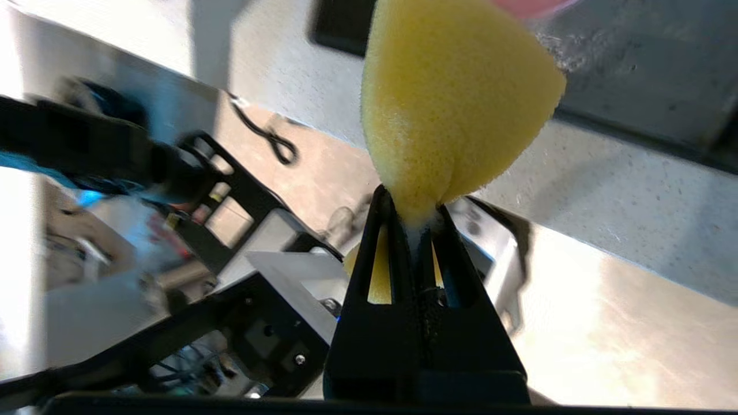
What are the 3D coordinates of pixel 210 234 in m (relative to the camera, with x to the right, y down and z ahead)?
(-0.252, 0.047, 0.602)

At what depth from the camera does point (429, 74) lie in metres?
0.097

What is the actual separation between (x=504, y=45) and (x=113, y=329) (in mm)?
2286

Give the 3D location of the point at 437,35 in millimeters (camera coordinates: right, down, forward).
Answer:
(18, -44, 96)

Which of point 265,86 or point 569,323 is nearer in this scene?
point 265,86

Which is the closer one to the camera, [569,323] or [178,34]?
[178,34]

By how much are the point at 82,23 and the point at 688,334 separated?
5.627 ft

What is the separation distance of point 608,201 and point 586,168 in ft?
0.123

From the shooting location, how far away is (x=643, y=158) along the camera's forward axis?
1.085 ft

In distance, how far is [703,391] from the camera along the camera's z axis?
1.063m

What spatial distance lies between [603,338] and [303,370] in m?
1.245

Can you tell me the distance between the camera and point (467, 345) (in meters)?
0.073

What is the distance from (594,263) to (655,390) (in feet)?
1.340

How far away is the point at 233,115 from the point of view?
2.606m

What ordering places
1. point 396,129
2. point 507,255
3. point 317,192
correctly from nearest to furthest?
point 396,129
point 507,255
point 317,192

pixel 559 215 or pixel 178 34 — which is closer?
pixel 559 215

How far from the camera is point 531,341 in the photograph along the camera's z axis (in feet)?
4.293

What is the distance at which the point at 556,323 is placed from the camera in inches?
49.51

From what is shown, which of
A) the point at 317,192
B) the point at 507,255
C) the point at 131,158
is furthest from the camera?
the point at 317,192

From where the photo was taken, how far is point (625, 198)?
0.342 meters

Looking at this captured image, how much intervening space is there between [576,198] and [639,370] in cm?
111.8

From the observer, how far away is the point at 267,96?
1.710ft

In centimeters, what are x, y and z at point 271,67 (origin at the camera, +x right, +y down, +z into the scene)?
(-13.0, -18.6, 50.5)
